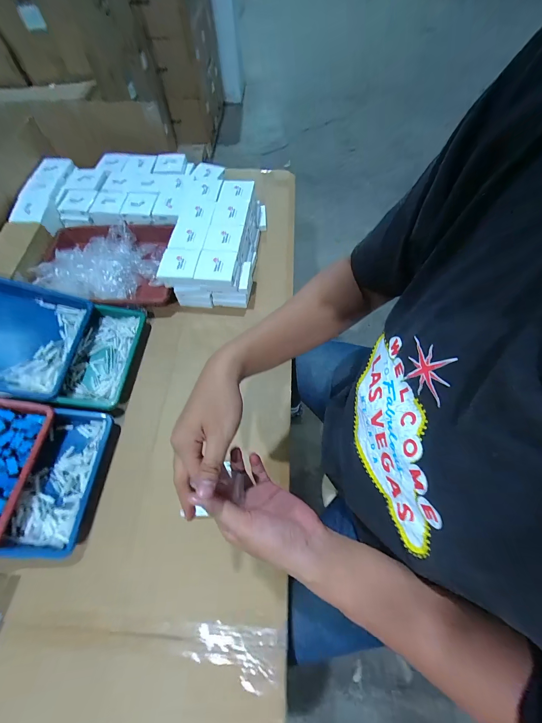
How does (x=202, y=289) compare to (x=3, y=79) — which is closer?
(x=202, y=289)

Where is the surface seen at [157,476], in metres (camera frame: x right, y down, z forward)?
(-0.230, 0.233, 0.575)

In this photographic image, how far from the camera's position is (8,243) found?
2.275 feet

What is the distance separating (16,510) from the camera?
1.574ft

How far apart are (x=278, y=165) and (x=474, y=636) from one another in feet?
9.02

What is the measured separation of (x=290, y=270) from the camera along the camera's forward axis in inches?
57.83

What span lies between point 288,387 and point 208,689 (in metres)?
0.48

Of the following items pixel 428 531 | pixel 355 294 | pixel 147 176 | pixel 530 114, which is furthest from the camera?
pixel 147 176

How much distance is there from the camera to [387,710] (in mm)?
893

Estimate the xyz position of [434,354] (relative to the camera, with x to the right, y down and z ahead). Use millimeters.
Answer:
(146, -6, 253)

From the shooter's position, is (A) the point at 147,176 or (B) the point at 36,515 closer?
(B) the point at 36,515

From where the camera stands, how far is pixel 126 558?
48.6 cm

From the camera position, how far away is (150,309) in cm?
69.3

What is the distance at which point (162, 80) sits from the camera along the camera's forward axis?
154.8cm

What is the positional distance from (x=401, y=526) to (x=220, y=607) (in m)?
0.35

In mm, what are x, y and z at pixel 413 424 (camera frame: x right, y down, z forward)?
(139, 61, 276)

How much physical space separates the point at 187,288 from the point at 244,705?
710 millimetres

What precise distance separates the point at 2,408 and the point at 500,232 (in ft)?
2.41

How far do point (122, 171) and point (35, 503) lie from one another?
0.80 meters

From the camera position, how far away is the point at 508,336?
0.19 m

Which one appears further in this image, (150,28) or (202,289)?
(150,28)

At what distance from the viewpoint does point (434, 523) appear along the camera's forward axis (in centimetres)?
24.6

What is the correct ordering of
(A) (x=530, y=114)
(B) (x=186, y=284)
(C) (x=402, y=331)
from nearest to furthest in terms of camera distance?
(A) (x=530, y=114) → (C) (x=402, y=331) → (B) (x=186, y=284)
